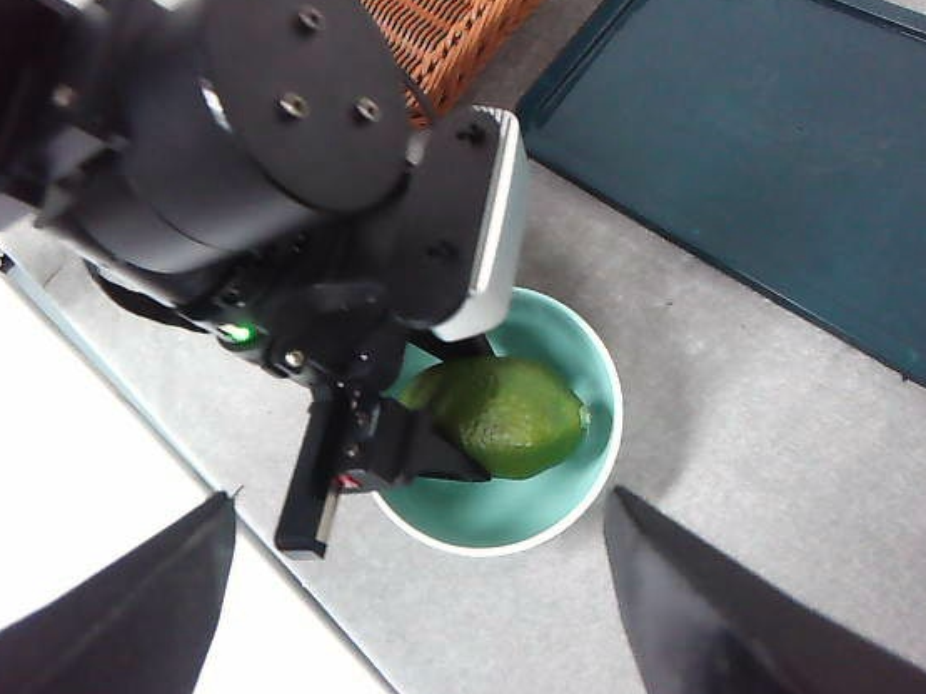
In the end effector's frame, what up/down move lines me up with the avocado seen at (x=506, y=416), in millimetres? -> down by 68 millimetres
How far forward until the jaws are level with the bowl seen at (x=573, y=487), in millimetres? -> 173 millimetres
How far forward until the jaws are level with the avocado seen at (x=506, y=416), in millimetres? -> 165 millimetres
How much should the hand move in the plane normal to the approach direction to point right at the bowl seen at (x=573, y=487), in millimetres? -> right by 66 millimetres and down by 107 millimetres
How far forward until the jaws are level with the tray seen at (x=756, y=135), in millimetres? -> 291 millimetres
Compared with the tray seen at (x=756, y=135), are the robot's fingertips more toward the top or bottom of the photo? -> bottom
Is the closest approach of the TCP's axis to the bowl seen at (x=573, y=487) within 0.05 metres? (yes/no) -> no
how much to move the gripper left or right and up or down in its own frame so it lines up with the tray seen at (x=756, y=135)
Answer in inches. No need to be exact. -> right by 7 inches and up by 1 inch
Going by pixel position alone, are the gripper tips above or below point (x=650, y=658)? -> above
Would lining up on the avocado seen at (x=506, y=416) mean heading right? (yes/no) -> yes
